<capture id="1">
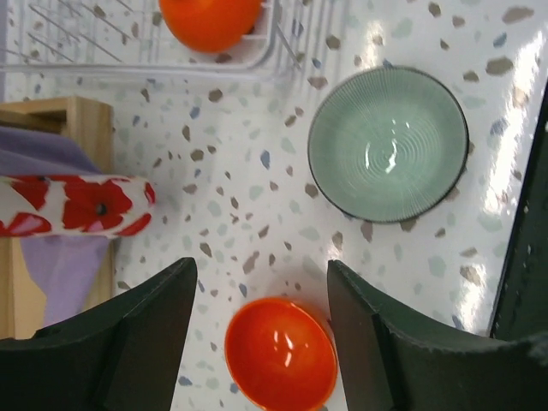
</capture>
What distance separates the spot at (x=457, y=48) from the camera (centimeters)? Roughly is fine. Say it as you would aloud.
twenty-eight centimetres
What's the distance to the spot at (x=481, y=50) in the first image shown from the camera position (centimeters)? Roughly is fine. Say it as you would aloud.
twenty-eight centimetres
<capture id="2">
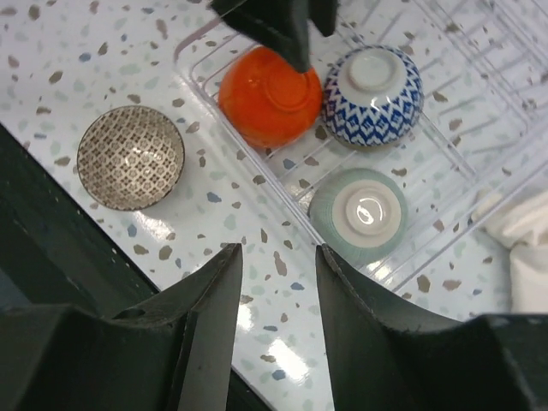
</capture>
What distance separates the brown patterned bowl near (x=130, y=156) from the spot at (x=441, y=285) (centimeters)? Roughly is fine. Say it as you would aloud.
forty-one centimetres
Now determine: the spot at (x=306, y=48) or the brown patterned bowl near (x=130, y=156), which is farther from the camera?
the brown patterned bowl near (x=130, y=156)
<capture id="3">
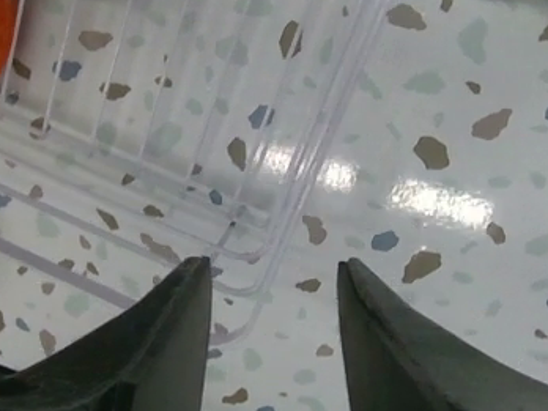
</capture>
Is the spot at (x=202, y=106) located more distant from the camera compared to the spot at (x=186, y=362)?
yes
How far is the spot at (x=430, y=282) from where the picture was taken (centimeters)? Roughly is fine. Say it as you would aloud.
thirty-six centimetres
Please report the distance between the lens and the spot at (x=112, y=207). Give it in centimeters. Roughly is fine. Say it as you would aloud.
thirty-nine centimetres
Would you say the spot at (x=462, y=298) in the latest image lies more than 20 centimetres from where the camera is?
yes
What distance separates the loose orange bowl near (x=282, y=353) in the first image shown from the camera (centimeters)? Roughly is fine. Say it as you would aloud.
thirty-four centimetres
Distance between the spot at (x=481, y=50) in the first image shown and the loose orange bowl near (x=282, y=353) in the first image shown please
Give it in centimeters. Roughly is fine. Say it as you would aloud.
thirty-three centimetres
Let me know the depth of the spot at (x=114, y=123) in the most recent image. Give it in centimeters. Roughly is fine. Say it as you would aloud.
thirty-seven centimetres
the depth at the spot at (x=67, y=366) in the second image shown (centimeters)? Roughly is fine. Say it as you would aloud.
four centimetres
